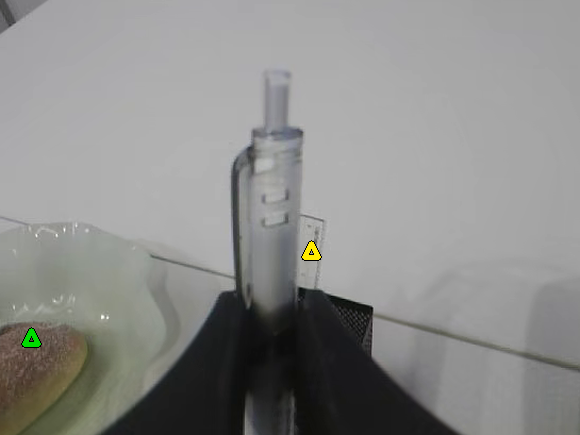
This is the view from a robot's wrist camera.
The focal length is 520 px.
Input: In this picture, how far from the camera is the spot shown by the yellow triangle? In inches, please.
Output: Approx. 11.1in
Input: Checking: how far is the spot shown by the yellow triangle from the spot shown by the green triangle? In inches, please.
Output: Approx. 8.0in
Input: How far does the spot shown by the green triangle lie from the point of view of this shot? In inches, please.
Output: Approx. 13.7in
